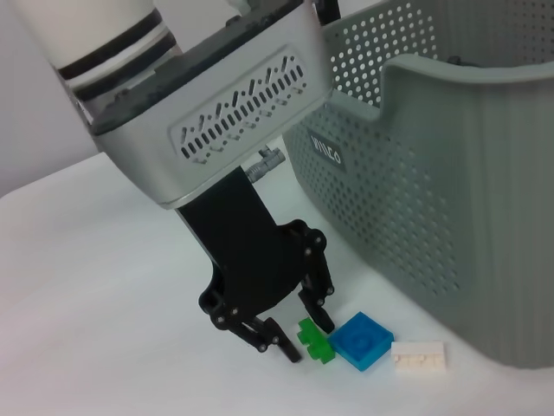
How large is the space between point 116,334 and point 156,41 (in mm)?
279

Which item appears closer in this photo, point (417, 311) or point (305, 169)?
point (417, 311)

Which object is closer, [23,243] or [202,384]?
[202,384]

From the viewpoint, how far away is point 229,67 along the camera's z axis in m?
0.222

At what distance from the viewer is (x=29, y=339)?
467mm

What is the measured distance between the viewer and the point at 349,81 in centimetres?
54.0

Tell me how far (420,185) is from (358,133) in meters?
0.053

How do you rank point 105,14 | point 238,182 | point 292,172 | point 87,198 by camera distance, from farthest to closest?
1. point 87,198
2. point 292,172
3. point 238,182
4. point 105,14

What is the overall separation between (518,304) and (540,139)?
0.329 ft

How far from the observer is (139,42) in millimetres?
235

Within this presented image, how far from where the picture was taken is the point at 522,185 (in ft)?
0.720

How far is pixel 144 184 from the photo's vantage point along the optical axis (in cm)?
23.1

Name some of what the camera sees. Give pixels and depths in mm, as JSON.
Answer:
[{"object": "grey-green perforated storage bin", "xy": [433, 173], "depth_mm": 257}, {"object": "small green plastic block", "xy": [316, 339], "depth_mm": 354}]

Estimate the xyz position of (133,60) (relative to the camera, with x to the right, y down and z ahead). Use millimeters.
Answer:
(-66, -67, 235)

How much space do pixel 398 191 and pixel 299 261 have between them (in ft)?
0.228

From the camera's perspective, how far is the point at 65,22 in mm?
221

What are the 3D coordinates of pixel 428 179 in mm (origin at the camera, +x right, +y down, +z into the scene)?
(73, -16, 264)

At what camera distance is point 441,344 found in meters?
0.324
